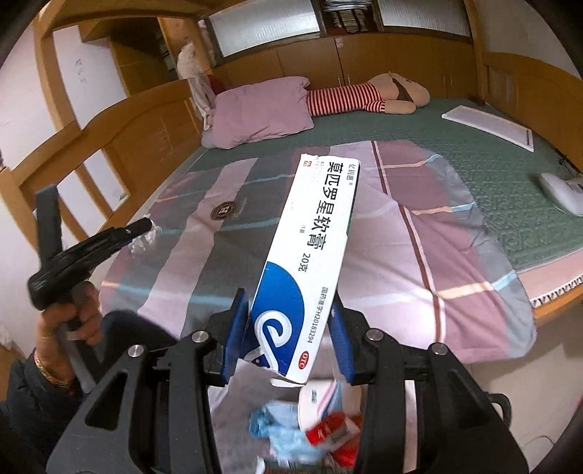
| point-to-point distance the pink pillow at (262, 109)–the surface at (184, 292) | 91 centimeters |
| est. distance the surface at (213, 395) to the striped stuffed doll at (364, 95) | 128 centimeters |
| the striped stuffed doll at (364, 95) depth (from camera) | 95 centimeters |
